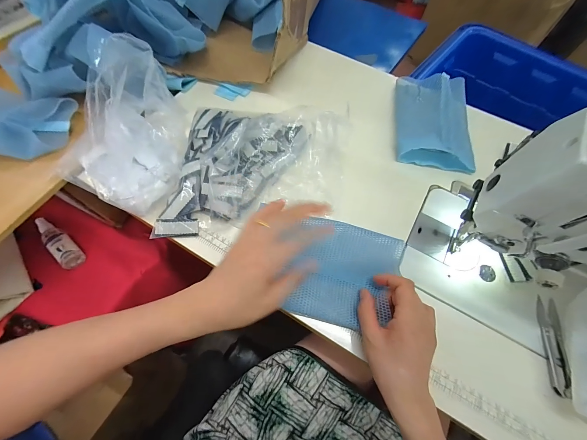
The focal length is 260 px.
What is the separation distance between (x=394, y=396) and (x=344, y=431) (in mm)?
211

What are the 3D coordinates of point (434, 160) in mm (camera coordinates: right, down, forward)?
(238, -101, 434)

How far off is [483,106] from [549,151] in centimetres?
90.5

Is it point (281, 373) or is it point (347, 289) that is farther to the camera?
point (281, 373)

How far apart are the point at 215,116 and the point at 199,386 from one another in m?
0.548

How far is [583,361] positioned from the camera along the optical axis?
316 mm

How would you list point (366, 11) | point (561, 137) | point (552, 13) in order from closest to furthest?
point (561, 137) < point (366, 11) < point (552, 13)

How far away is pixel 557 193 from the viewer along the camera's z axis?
20.7cm

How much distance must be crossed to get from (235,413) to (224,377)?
0.606ft

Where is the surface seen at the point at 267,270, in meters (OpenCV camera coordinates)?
(-0.025, 0.048, 0.245)

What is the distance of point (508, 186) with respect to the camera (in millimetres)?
249

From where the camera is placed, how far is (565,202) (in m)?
0.207

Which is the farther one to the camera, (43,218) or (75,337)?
(43,218)

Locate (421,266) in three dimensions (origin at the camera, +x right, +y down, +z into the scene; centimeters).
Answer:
(18.7, 6.7, 37.5)

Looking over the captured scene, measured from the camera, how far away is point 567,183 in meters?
0.197

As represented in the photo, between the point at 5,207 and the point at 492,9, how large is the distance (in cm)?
179.0

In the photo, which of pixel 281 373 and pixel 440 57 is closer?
pixel 281 373

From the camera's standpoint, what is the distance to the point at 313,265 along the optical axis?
278 mm

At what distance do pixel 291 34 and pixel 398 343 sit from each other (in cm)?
51.3

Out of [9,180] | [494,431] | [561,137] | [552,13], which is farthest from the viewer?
[552,13]

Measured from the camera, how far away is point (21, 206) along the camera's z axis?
0.367 meters

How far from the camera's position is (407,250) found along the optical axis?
38.2 centimetres

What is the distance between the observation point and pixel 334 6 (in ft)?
2.481
